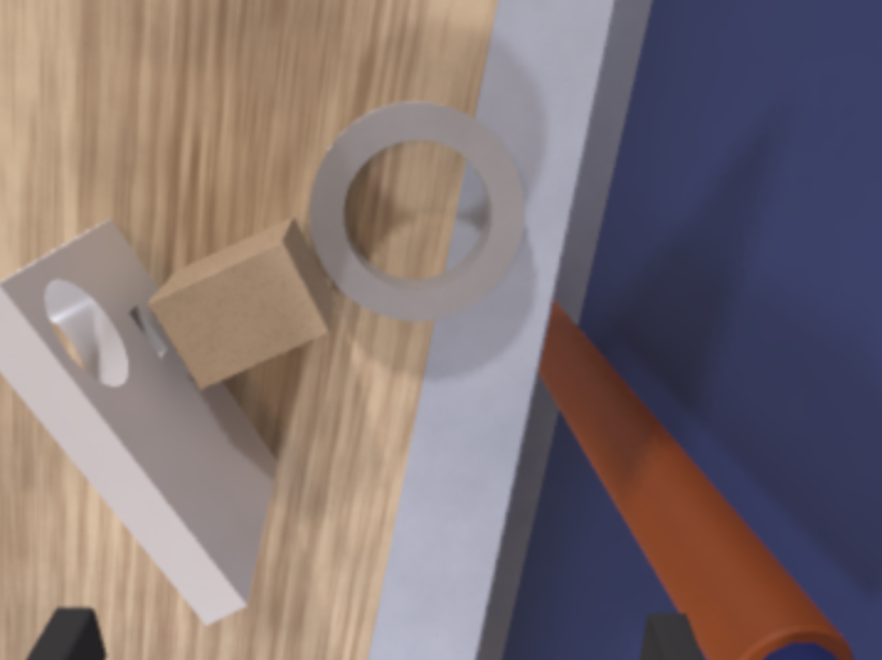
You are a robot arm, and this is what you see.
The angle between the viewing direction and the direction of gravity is 19 deg.
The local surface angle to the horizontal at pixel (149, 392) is 90 deg.
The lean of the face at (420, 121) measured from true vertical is 90 deg.
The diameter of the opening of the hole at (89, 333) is 5.0 cm.
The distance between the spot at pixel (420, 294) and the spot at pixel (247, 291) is 9.4 cm.
